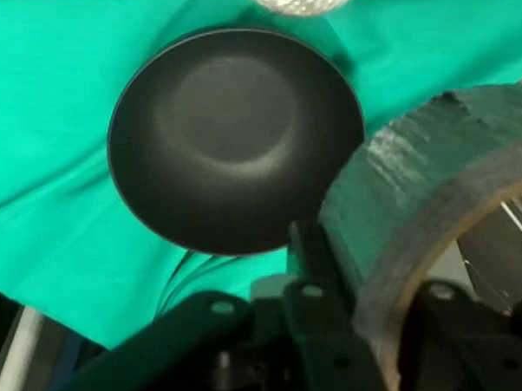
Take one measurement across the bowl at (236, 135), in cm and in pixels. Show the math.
Physical span ≈ 16.6 cm
Edge pixels: (161, 236), (294, 39)
Span in the image = √((294 − 161)² + (236 − 39)²) = 238 px
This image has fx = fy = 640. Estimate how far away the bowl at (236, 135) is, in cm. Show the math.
Depth = focal length × physical span / span in the image = 640 × 16.6 / 238 = 44.6 cm
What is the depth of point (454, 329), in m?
0.11
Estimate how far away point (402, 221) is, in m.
0.12
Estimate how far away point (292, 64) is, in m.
0.43
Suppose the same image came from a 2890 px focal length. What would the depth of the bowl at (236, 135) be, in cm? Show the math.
Depth = focal length × physical span / span in the image = 2890 × 16.6 / 238 = 201.6 cm
